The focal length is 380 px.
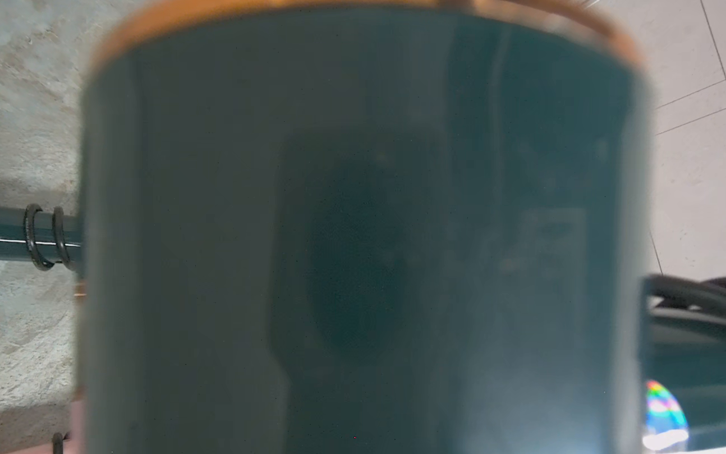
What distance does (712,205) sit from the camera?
59.0 cm

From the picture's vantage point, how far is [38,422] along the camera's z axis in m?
0.253

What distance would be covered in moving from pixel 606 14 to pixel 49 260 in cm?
85.7

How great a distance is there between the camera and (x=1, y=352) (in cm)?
25.1

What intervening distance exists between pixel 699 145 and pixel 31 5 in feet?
2.804

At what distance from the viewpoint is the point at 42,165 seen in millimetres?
297

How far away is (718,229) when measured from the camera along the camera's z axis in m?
0.584

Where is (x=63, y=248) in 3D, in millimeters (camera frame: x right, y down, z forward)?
(-205, 14, 257)

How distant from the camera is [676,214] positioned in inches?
24.38

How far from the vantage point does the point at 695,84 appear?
0.610m

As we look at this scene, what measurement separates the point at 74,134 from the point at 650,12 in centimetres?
83.5

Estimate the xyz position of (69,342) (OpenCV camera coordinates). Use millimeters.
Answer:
(-222, 82, 279)

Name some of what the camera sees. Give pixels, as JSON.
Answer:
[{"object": "hair dryer", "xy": [363, 278]}]

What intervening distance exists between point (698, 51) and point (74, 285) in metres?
0.864

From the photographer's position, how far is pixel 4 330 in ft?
0.838
